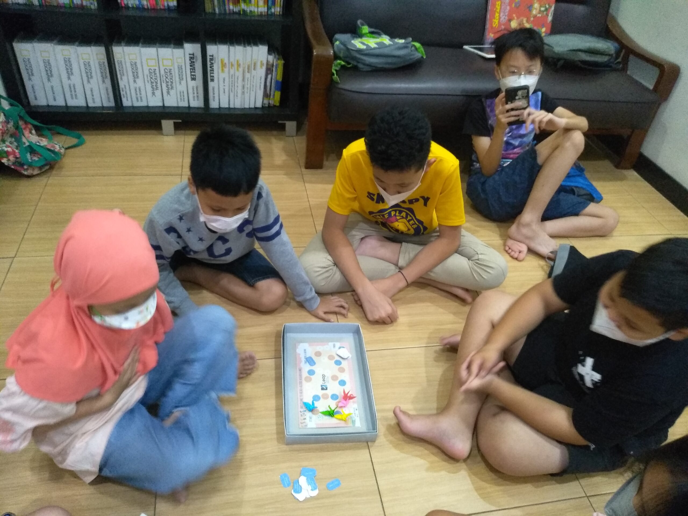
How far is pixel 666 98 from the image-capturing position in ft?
6.91

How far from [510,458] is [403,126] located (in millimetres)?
764

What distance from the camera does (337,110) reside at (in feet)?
6.01

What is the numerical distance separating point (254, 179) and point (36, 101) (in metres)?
1.54

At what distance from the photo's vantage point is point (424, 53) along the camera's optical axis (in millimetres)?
2039

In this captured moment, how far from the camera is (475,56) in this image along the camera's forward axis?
2082 millimetres

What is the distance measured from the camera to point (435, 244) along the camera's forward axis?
144cm

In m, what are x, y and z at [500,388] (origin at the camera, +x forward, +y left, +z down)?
(1.07, -0.35, 0.29)

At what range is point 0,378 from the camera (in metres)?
1.15

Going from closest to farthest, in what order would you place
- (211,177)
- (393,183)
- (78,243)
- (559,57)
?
1. (78,243)
2. (211,177)
3. (393,183)
4. (559,57)

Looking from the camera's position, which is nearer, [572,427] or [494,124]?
[572,427]

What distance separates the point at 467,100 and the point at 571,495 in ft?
4.53

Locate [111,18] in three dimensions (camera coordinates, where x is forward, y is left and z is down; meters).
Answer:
(1.99, 0.95, -0.98)

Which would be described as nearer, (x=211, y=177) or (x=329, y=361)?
(x=211, y=177)

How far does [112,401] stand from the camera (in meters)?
0.88

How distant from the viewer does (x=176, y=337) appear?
40.3 inches

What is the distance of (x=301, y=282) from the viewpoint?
1.33 metres

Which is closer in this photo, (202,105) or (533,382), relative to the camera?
(533,382)

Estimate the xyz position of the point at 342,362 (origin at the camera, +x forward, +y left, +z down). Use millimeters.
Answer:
(1259, 3, 271)

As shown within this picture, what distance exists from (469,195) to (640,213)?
757 millimetres

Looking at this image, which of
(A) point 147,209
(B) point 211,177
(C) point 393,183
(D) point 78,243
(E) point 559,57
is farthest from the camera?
(E) point 559,57

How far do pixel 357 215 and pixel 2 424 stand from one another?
115cm

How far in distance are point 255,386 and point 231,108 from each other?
54.4 inches
